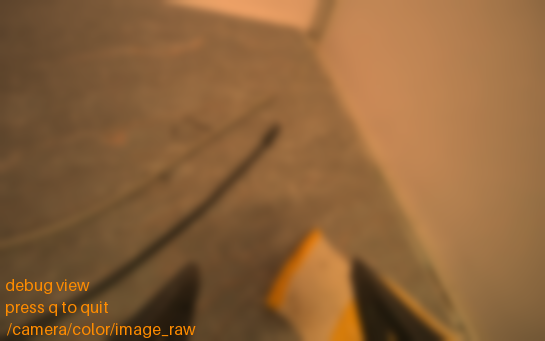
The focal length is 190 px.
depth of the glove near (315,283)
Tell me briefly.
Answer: 16 cm or so.
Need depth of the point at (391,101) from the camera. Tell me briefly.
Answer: 32 cm from the camera.
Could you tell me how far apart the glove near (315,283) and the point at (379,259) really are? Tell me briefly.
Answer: roughly 9 cm
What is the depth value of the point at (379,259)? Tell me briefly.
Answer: Looks like 20 cm.
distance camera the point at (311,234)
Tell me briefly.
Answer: About 19 cm from the camera.
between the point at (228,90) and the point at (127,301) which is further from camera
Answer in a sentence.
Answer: I think the point at (228,90).
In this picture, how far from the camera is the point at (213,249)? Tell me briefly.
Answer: 17 cm.
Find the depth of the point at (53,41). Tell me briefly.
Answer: Close to 24 cm.
